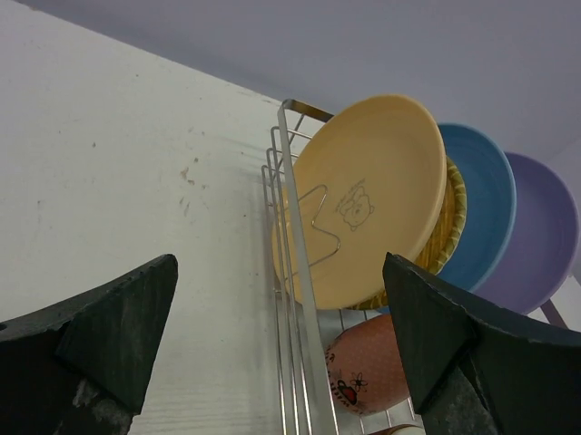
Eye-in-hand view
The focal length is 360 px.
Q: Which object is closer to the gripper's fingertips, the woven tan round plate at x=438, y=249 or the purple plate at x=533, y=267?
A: The woven tan round plate
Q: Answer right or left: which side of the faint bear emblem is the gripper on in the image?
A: Left
